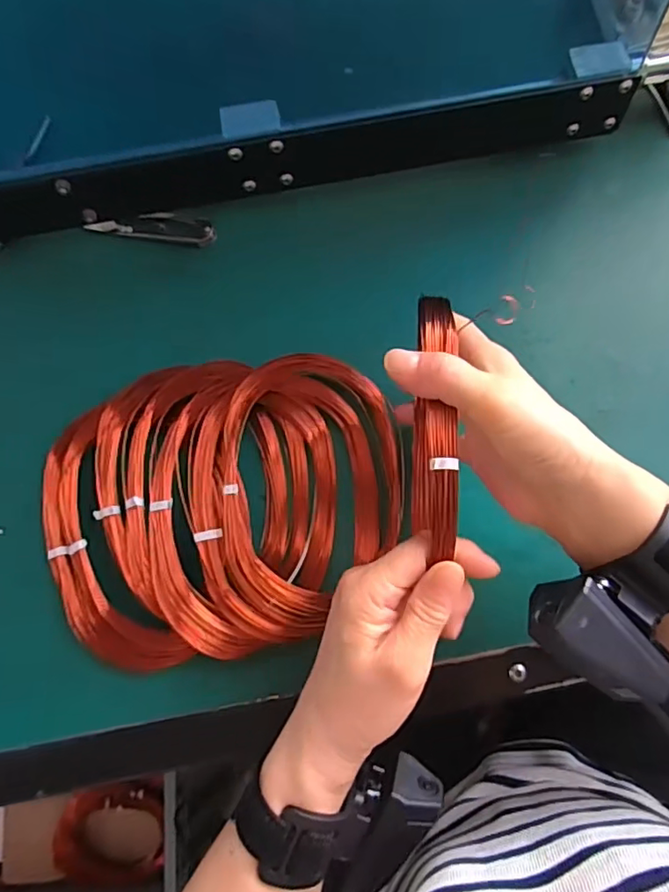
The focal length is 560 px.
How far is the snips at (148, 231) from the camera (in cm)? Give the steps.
Endpoints: (86, 220), (215, 237)
True size ~ 9.4 cm
Size in pixels = sqrt((215 - 86)**2 + (237 - 220)**2) = 130 px
Depth = focal length * true size / size in pixels = 560 * 9.4 / 130 = 40.5 cm
